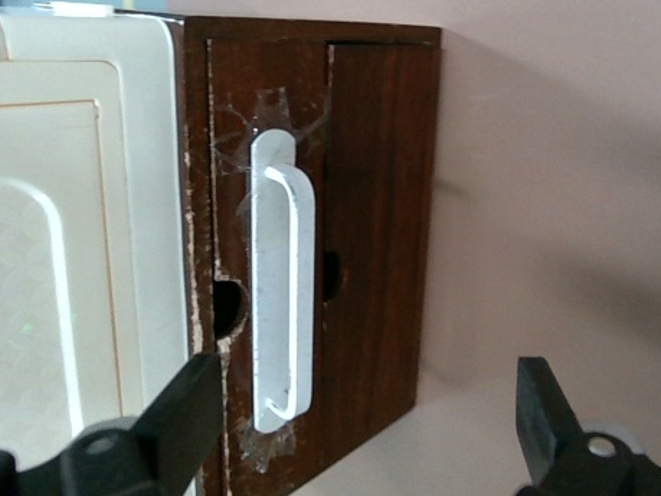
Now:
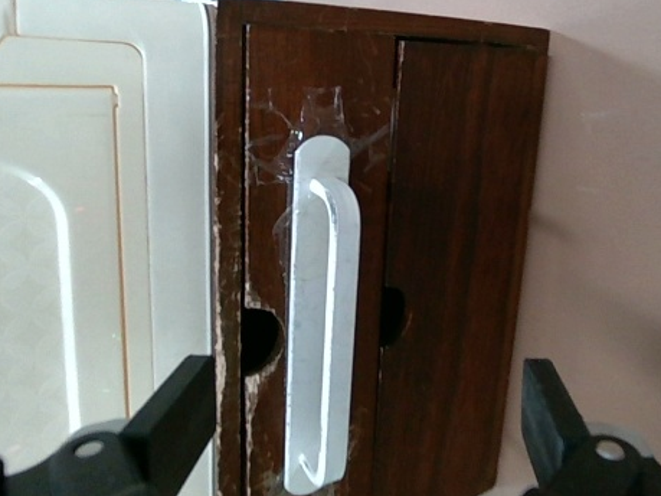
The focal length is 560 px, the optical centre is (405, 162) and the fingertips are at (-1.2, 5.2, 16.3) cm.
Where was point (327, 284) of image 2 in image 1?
[290, 252]
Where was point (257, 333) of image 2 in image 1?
[222, 302]
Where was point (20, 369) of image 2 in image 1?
[23, 359]
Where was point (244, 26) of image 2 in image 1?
[205, 41]
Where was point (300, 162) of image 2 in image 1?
[256, 153]
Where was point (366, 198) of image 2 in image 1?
[311, 178]
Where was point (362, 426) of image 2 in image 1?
[315, 369]
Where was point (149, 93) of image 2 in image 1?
[125, 103]
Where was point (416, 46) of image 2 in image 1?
[342, 49]
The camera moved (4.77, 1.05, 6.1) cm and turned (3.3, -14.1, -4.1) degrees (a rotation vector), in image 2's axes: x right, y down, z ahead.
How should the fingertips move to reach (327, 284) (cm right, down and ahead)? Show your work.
Same point in image 1: (290, 252)
Lens distortion: small
Corrected for the turn = (290, 252) rotated by (-3.3, 14.1, 4.1) degrees = (422, 280)
Parallax in x = 422 - 327 = 95 px
Pixels from centre = 422 - 405 = 17 px
Depth = (focal length · move right - pixels from centre · move ahead) / parallax = (560 · 4.77 - 17 · 6.1) / 95 = (2671.2 - 103.7) / 95 = 2567.5 / 95 = 27.0 cm
Right of the camera = (x - centre x) · depth / focal length = (327 - 405) · 27.0 / 560 = -3.8 cm
Down from the camera = (y - centre y) · depth / focal length = (284 - 162) · 27.0 / 560 = 5.9 cm
From the fingertips = (right, down, depth) - fingertips = (-3.8, 5.9, 27.0) - (-1.2, 5.2, 16.3) = (-2.6, 0.7, 10.7) cm
Between the fingers? no
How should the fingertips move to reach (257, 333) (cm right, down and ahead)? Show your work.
Same point in image 1: (222, 302)
Lens distortion: small
Corrected for the turn = (222, 302) rotated by (-3.3, 14.1, 4.1) degrees = (354, 321)
Parallax in x = 354 - 257 = 97 px
Pixels from centre = 354 - 405 = -51 px
Depth = (focal length · move right - pixels from centre · move ahead) / parallax = (560 · 4.77 - (-51) · 6.1) / 97 = (2671.2 - (-311.1)) / 97 = 2982.3 / 97 = 30.7 cm
Right of the camera = (x - centre x) · depth / focal length = (257 - 405) · 30.7 / 560 = -8.1 cm
Down from the camera = (y - centre y) · depth / focal length = (333 - 162) · 30.7 / 560 = 9.4 cm
From the fingertips = (right, down, depth) - fingertips = (-8.1, 9.4, 30.7) - (-1.2, 5.2, 16.3) = (-6.9, 4.2, 14.4) cm
Between the fingers? no
